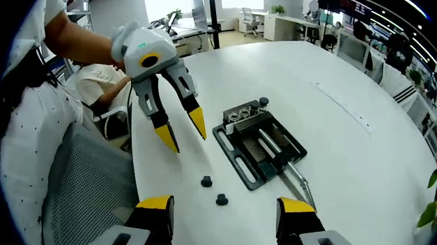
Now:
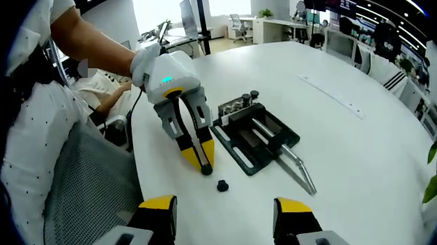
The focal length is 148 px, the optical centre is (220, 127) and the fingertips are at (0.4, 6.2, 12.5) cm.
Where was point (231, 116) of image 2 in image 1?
[236, 125]
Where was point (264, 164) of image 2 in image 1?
[267, 179]
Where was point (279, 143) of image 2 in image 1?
[286, 159]
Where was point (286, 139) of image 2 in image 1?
[293, 156]
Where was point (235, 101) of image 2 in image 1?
[242, 108]
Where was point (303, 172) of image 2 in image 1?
[307, 193]
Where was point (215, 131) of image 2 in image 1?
[218, 137]
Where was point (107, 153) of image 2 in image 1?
[104, 155]
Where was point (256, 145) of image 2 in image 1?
[261, 159]
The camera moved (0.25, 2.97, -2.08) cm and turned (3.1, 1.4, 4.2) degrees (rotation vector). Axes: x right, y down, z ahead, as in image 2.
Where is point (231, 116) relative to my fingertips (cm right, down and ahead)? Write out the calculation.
Match in image 1: (236, 125)
Lens distortion: small
Corrected for the turn = (236, 125) rotated by (-3.1, -1.4, -4.2) degrees = (232, 132)
Disparity in y = 132 - 116 = 16 px
Pixels from centre = 132 - 127 = 5 px
Depth = (focal length * move down - pixels from centre * move ahead) / disparity = (148 * 2.97 - 5 * (-2.08)) / 16 = (439.56 - (-10.4)) / 16 = 449.96 / 16 = 28.1 cm
Right of the camera ~ 1.9 cm
Down from the camera ~ -2.1 cm
From the fingertips = (right, down, depth) - fingertips = (1.9, -2.1, 28.1) - (0.4, 6.2, 12.5) = (1.5, -8.3, 15.6) cm
Between the fingers? no
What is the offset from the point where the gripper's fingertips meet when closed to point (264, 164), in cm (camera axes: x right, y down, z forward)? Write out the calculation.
Match in image 1: (267, 179)
Lens distortion: too large to triangulate
Estimated depth ~ 23.9 cm
Right of the camera ~ 7.4 cm
Down from the camera ~ 6.4 cm
From the fingertips = (right, down, depth) - fingertips = (7.4, 6.4, 23.9) - (0.4, 6.2, 12.5) = (7.0, 0.2, 11.4) cm
Between the fingers? no
